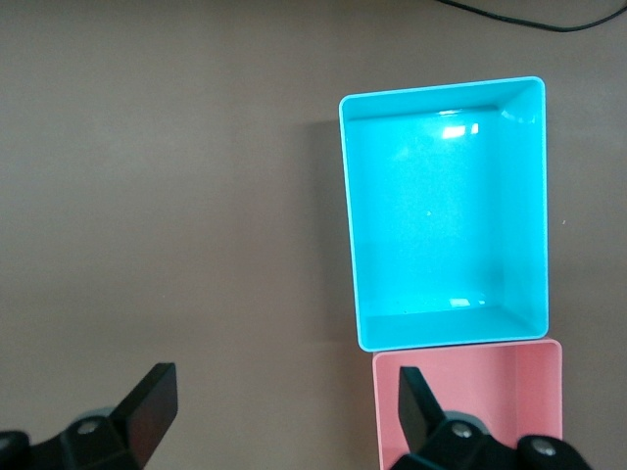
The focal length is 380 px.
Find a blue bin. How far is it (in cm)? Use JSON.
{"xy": [445, 162], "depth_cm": 54.2}
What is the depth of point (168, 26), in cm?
53.0
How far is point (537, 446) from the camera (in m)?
0.096
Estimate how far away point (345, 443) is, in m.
0.611
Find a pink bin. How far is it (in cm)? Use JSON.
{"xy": [506, 384], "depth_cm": 58.2}
